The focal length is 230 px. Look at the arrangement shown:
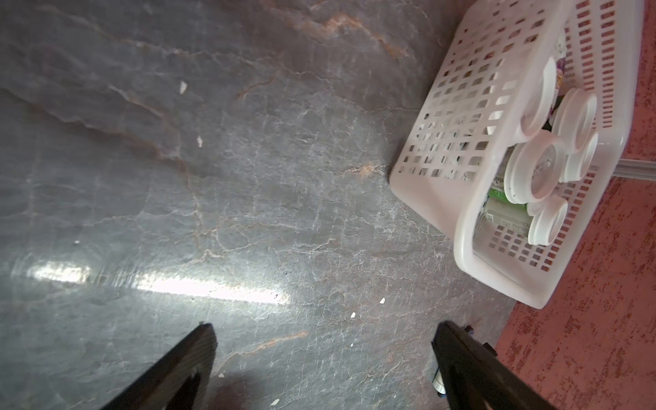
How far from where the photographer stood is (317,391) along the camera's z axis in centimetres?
27.5

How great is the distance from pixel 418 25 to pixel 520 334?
0.852 metres

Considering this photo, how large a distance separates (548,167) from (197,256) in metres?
0.348

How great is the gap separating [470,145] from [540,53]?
0.056 metres

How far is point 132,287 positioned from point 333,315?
0.183m

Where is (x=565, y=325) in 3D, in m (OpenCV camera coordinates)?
(0.654, 0.312, 0.625)

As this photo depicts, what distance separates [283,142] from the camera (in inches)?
6.85

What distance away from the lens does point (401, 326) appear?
342mm

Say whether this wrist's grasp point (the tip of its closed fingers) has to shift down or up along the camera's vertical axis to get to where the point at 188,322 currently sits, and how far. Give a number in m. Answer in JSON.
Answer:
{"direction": "down", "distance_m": 0.033}

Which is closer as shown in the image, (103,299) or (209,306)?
(103,299)

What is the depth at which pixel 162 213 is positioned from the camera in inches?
5.69

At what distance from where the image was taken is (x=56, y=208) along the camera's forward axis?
0.391 ft

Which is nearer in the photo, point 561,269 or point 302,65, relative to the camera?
point 302,65

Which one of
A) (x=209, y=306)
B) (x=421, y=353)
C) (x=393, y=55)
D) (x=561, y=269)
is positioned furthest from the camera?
(x=421, y=353)

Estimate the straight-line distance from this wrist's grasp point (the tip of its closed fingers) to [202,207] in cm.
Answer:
11.4

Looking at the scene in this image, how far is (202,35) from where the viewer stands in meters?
0.132

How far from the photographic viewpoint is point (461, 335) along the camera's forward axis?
83 mm

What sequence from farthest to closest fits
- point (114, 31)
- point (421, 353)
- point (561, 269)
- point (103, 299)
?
1. point (421, 353)
2. point (561, 269)
3. point (103, 299)
4. point (114, 31)

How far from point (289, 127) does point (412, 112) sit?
137 mm

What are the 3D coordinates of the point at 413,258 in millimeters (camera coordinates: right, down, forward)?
(119, 70, 310)

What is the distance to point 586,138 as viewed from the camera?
0.924 feet

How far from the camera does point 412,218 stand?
0.286m

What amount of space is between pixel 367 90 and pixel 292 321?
0.213 meters

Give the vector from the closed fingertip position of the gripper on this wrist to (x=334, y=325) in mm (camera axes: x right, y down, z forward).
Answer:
(10, 78, 165)

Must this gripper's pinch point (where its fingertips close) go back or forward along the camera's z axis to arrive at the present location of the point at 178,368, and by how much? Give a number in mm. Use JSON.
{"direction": "back", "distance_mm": 24}

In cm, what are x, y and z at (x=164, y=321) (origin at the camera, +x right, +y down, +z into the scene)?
(-11.3, 7.8, 16.2)

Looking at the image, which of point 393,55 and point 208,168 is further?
point 393,55
